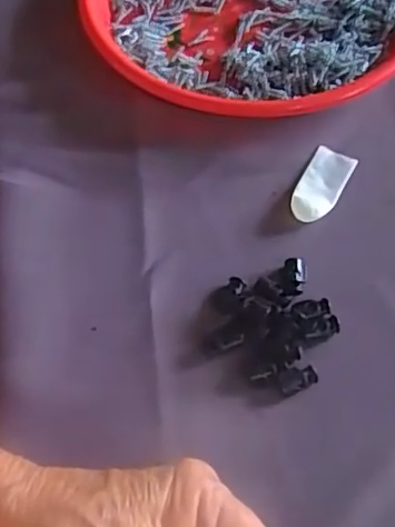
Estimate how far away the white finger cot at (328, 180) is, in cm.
39.9
